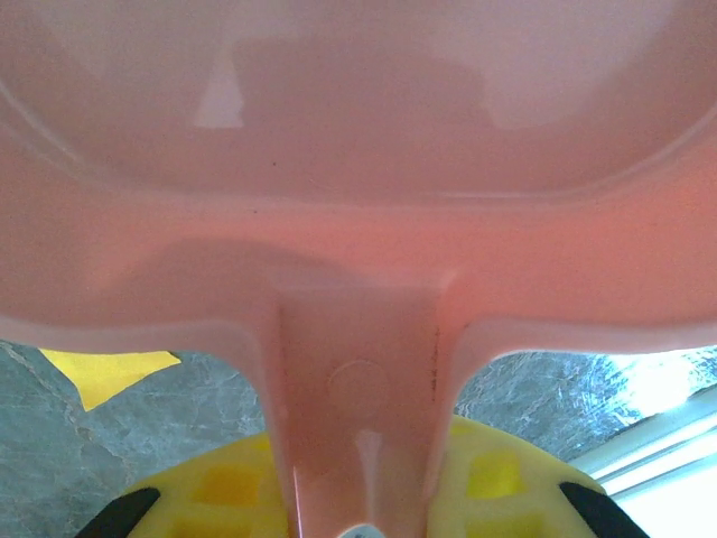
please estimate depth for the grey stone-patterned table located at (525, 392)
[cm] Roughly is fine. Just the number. 17
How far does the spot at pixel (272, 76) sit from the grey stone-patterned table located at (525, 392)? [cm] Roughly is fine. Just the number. 15
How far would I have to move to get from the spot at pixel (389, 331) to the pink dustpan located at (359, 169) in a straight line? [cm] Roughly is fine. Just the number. 3
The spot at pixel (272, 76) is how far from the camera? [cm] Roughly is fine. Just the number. 7
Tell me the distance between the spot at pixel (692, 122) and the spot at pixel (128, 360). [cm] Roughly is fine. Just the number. 15
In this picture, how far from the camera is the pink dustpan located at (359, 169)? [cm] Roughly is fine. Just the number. 8
